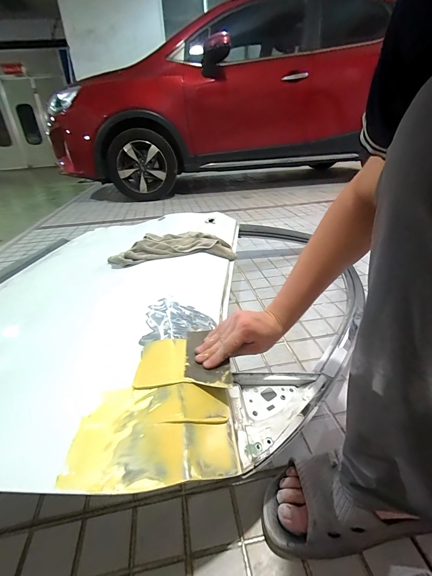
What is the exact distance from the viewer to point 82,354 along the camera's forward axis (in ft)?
2.730

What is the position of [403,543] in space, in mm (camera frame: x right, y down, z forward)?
(252, 343, 366)

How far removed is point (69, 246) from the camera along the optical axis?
1.041m

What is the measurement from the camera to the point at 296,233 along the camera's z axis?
1.241m

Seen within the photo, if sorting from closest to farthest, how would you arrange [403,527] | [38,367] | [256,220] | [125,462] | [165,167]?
1. [125,462]
2. [403,527]
3. [38,367]
4. [256,220]
5. [165,167]

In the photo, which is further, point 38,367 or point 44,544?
point 38,367

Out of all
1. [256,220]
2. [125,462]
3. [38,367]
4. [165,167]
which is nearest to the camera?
[125,462]

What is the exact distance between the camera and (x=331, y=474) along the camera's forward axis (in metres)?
0.392

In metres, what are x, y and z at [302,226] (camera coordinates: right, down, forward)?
(0.541, -0.384, 1.688)

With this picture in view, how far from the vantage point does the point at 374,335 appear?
26.2 centimetres

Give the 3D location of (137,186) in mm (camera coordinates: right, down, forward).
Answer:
(-777, -1015, 2682)

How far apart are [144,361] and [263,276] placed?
0.731 meters

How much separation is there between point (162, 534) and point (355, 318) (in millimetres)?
610

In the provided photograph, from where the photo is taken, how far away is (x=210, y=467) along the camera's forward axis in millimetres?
321

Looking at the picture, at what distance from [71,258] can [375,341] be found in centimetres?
98.6

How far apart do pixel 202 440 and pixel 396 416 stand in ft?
0.724

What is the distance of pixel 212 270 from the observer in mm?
853

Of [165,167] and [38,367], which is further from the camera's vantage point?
[165,167]

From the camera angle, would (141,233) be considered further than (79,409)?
Yes

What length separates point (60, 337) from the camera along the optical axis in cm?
81.1

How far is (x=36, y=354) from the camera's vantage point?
2.532 ft

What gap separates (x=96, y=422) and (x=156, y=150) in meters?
2.679

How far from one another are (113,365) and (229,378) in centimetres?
55.6
